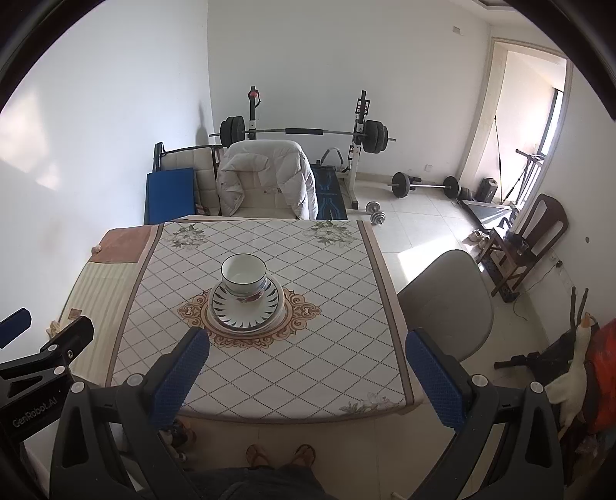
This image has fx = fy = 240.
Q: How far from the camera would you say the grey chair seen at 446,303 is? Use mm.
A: 686 millimetres.
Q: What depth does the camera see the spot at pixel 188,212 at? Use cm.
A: 125.6 centimetres.
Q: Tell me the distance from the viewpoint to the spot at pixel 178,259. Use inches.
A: 29.5 inches.
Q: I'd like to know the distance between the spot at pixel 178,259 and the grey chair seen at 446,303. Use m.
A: 0.930 metres.
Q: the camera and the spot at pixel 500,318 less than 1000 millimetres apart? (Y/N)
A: N.
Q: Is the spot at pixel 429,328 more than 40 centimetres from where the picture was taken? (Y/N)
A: Y.
